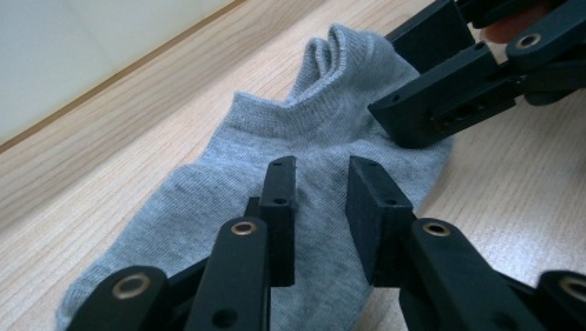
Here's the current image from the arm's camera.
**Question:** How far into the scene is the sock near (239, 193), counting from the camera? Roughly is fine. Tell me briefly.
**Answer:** The depth of the sock near (239, 193) is 0.10 m.

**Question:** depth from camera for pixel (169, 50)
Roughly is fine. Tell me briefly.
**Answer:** Pixel (169, 50) lies at roughly 0.17 m from the camera.

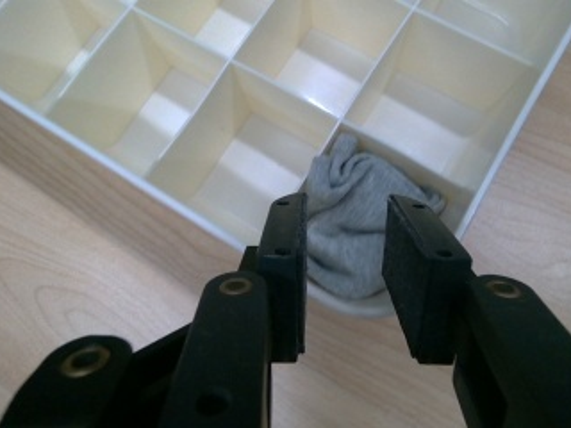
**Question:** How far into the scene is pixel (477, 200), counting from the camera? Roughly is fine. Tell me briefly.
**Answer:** The depth of pixel (477, 200) is 0.12 m.

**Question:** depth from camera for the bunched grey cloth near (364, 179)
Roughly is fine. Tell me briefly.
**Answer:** The bunched grey cloth near (364, 179) lies at roughly 0.16 m from the camera.

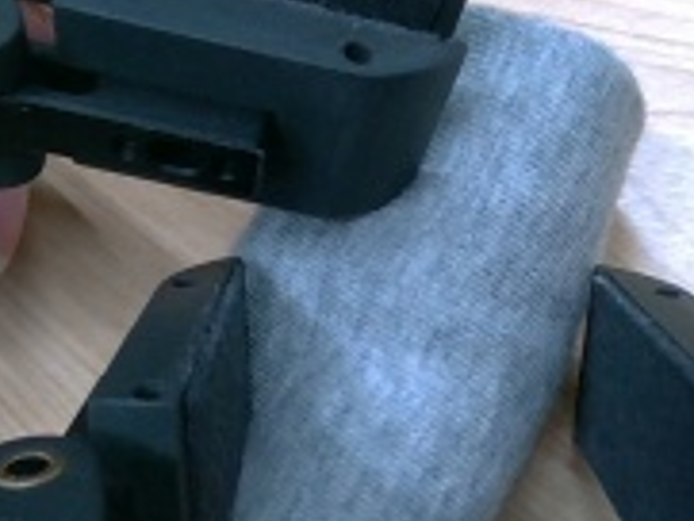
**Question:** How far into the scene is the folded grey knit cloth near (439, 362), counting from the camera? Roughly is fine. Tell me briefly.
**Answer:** The depth of the folded grey knit cloth near (439, 362) is 0.09 m.

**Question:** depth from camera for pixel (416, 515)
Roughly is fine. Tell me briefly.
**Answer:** Pixel (416, 515) lies at roughly 0.08 m from the camera.

